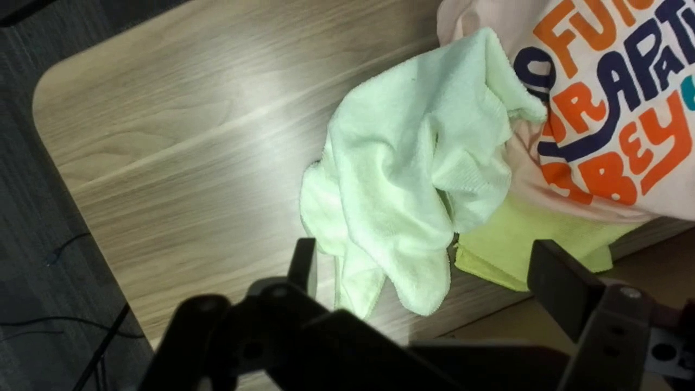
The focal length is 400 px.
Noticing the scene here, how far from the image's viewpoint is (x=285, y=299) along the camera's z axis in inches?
4.36

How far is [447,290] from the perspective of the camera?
34.4 centimetres

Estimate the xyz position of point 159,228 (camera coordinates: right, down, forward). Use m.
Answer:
(-0.186, 0.030, 0.390)

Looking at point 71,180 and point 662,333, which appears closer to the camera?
point 662,333

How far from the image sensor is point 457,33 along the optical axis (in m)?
0.305

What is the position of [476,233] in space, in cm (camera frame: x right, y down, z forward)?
(11.7, 3.3, 36.5)

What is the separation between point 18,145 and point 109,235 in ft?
3.540

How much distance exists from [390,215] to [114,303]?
124.0 cm

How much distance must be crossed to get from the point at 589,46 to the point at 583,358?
0.251 meters

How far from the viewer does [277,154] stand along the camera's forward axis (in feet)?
1.213

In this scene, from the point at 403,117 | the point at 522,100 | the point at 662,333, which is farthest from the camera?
the point at 403,117

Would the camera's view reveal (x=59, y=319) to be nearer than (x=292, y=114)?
No

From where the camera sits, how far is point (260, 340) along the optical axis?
112mm

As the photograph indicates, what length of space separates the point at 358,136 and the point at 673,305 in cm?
26.6

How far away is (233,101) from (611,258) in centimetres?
37.6

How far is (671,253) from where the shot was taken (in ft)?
1.130

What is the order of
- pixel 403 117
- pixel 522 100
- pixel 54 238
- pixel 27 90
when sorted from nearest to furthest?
pixel 522 100, pixel 403 117, pixel 27 90, pixel 54 238

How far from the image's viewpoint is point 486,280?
382 mm

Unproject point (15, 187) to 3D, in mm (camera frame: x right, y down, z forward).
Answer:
(-995, -32, 1189)

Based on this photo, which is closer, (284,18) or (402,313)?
(284,18)

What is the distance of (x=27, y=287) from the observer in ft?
4.076

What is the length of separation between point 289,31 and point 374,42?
0.248 feet

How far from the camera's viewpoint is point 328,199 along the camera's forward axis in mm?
370
